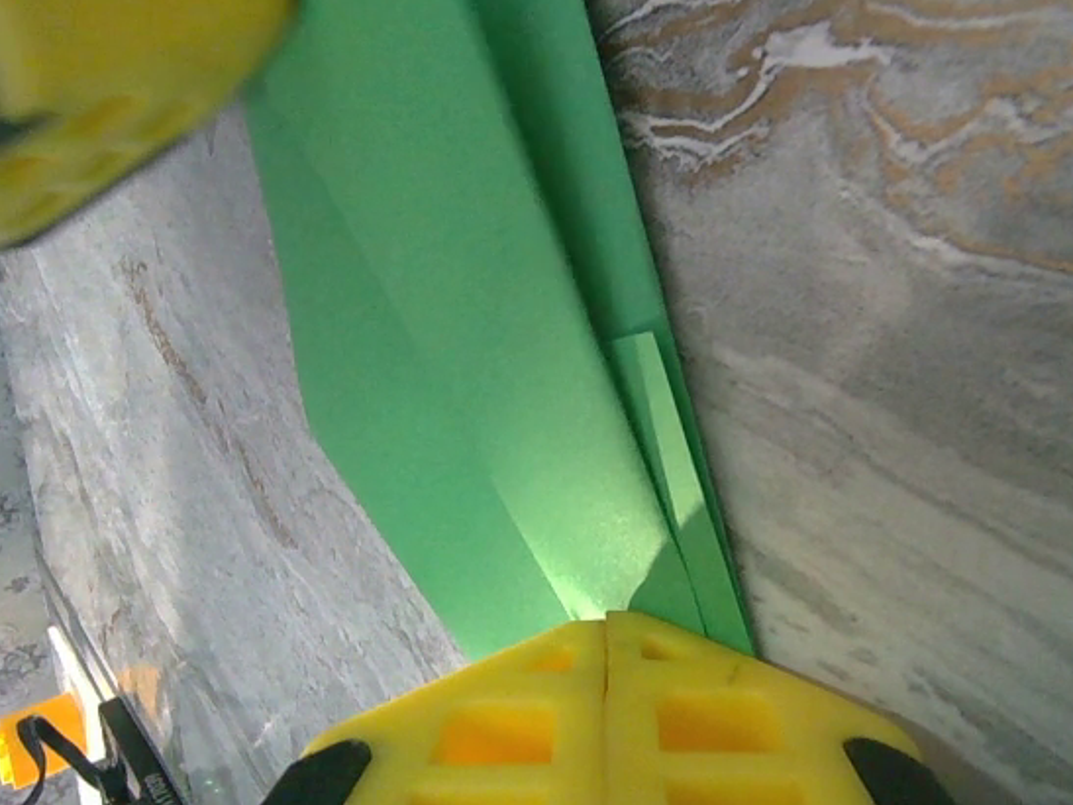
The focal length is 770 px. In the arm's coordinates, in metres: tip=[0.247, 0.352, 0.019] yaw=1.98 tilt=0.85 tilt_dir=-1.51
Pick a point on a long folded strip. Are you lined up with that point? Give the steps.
Long folded strip: at (459, 346)
Where the gripper would land if lowered vertically: (627, 645)
Offset right in the picture ≈ -0.027 m
Offset up in the picture ≈ 0.035 m
Picture right, in the arm's axes = (cos(yaw), sin(yaw)) = (cos(1.98), sin(1.98)) = (-0.398, 0.917)
Picture up, in the arm's axes = (-sin(yaw), cos(yaw)) = (-0.917, -0.398)
Move = offset right * picture right + offset up * picture up = -0.027 * (-0.398, 0.917) + 0.035 * (-0.917, -0.398) = (-0.021, -0.039) m
Target = tip + move = (0.247, 0.352) + (-0.021, -0.039) = (0.226, 0.313) m
Distance to move = sqrt((-0.021)^2 + (-0.039)^2) = 0.044 m
Lined up (within 0.02 m)? 0.044 >= 0.02, so no
